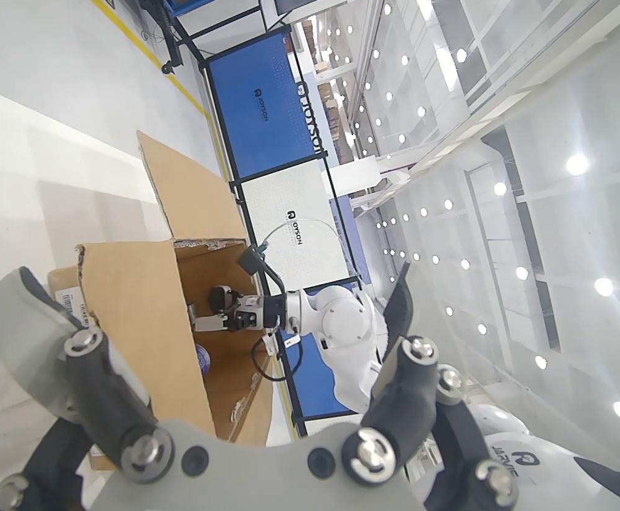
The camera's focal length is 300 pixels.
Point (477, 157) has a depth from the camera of five hundred seven centimetres.
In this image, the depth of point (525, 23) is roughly three hundred forty-two centimetres.
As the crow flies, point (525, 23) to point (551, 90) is eighty-seven centimetres.
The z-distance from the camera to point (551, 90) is three hundred seventy-nine centimetres.
